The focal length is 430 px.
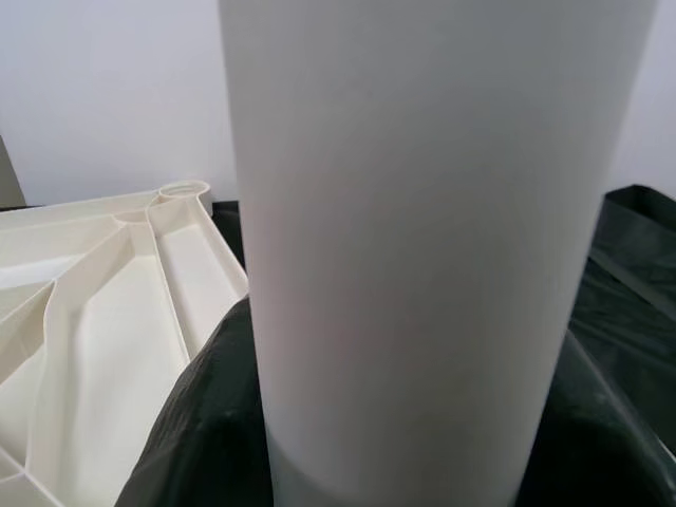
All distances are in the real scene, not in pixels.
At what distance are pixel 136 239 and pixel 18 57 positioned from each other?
0.756 ft

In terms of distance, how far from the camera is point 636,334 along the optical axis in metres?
0.298

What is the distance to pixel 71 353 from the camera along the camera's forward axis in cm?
25.2

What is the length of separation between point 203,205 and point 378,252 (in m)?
0.433

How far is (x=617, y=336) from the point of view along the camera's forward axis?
0.295 m

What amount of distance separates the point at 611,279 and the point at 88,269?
17.51 inches

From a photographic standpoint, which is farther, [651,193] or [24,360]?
[651,193]

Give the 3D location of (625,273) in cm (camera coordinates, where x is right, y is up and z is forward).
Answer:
(25.8, -2.2, 38.4)

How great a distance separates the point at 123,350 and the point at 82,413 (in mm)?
50

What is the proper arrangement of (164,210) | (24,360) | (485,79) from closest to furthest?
(485,79)
(24,360)
(164,210)

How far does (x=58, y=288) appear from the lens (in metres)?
0.325

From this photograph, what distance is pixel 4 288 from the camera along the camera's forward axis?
321 millimetres

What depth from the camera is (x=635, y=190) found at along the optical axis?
52.1cm

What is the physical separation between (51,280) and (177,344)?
6.20 inches

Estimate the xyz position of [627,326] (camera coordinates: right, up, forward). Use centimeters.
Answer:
(20.7, -5.6, 30.6)

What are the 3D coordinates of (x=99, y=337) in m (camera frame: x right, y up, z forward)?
(-0.149, -0.056, 0.266)

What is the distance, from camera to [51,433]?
19.5 cm

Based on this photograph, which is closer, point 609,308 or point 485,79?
point 485,79

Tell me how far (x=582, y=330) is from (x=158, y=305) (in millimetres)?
297

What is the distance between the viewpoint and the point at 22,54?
43.0 cm

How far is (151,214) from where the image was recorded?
0.422 m

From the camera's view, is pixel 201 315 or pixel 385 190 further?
pixel 201 315

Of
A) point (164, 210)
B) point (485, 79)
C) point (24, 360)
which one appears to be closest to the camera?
point (485, 79)
